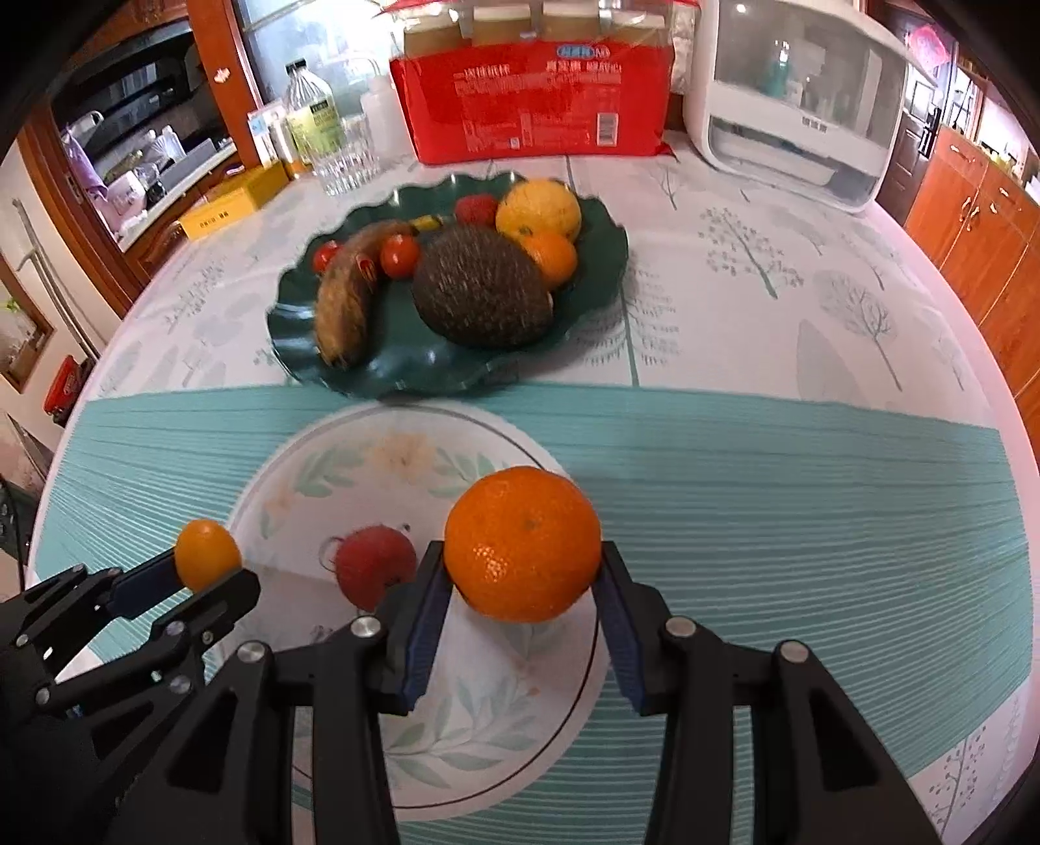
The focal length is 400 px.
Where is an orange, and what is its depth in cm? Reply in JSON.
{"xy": [521, 535], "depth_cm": 9.9}
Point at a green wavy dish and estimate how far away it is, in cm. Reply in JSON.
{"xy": [413, 359], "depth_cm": 20.8}
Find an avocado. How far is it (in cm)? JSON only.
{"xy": [478, 292], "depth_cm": 16.7}
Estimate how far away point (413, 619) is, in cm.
8.0
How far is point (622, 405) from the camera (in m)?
0.192
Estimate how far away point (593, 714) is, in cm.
12.7
